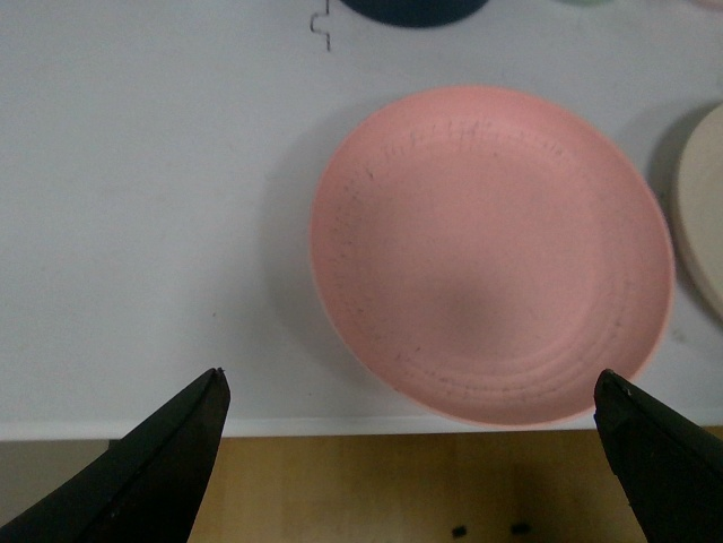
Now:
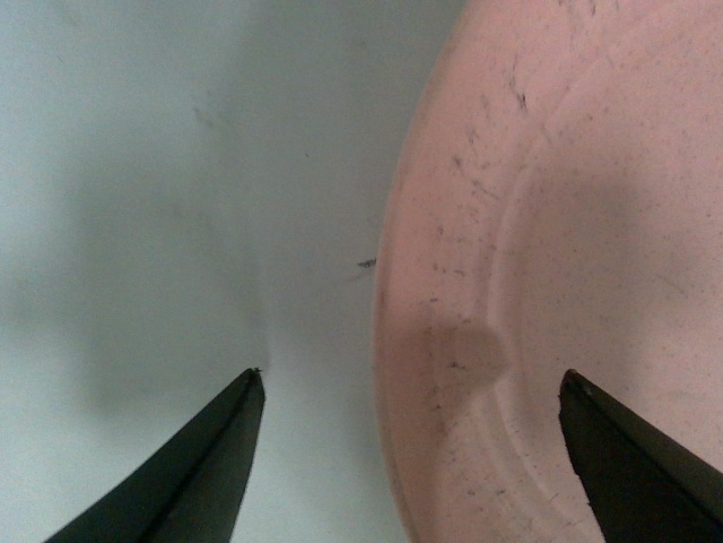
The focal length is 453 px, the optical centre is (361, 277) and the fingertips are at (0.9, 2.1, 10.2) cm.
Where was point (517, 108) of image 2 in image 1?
[369, 177]
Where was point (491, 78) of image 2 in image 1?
[358, 166]
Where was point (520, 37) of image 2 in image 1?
[368, 156]
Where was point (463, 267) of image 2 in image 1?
[345, 222]
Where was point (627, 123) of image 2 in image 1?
[410, 185]
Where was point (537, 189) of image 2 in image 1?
[376, 203]
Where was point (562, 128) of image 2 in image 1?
[386, 185]
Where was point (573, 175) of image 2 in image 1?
[390, 200]
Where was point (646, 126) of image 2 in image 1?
[417, 186]
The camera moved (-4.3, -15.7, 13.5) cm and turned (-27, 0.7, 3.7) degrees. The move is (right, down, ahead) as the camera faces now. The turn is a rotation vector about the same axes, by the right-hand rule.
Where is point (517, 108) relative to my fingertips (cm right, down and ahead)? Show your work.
Match in image 1: (369, 177)
Lens distortion: small
Without the rotation = (369, 177) rotated by (27, -0.7, -3.7) degrees = (348, -96)
Disparity in y = -96 - 108 = -204 px
Pixels from centre = -96 - 277 = -373 px
Depth = (focal length * move down - pixels from centre * move ahead) / disparity = (453 * (-15.7) - (-373) * 13.5) / (-204) = (-7112.1 - (-5035.5)) / (-204) = -2076.6 / (-204) = 10.2 cm
Right of the camera = (x - centre x) * depth / focal length = (517 - 361) * 10.2 / 453 = 3.5 cm
Down from the camera = (y - centre y) * depth / focal length = (108 - 277) * 10.2 / 453 = -3.8 cm
From the fingertips = (right, down, depth) - fingertips = (3.5, -3.8, 10.2) - (0.9, 2.1, 10.2) = (2.6, -5.9, 0.0) cm
If I closed now, would that point be between the fingertips? no
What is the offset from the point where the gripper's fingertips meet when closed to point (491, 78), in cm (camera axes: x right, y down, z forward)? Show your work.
Match in image 1: (358, 166)
Lens distortion: small
Without the rotation = (358, 166) rotated by (27, -0.7, -3.7) degrees = (333, -113)
Disparity in y = -113 - 78 = -191 px
Pixels from centre = -113 - 277 = -390 px
Depth = (focal length * move down - pixels from centre * move ahead) / disparity = (453 * (-15.7) - (-390) * 13.5) / (-191) = (-7112.1 - (-5265)) / (-191) = -1847.1 / (-191) = 9.7 cm
Right of the camera = (x - centre x) * depth / focal length = (491 - 361) * 9.7 / 453 = 2.8 cm
Down from the camera = (y - centre y) * depth / focal length = (78 - 277) * 9.7 / 453 = -4.3 cm
From the fingertips = (right, down, depth) - fingertips = (2.8, -4.3, 9.7) - (0.9, 2.1, 10.2) = (1.9, -6.4, -0.5) cm
If I closed now, would that point be between the fingertips? no
